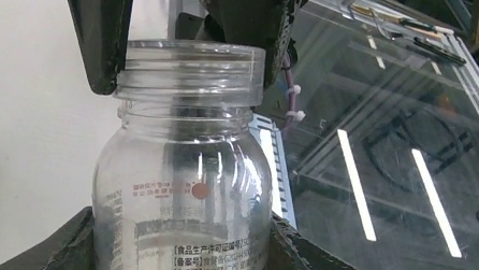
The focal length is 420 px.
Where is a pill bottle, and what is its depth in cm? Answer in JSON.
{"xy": [183, 180], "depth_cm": 9.5}
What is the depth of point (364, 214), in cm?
41.4
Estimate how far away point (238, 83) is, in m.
0.096
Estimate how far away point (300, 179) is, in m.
0.410
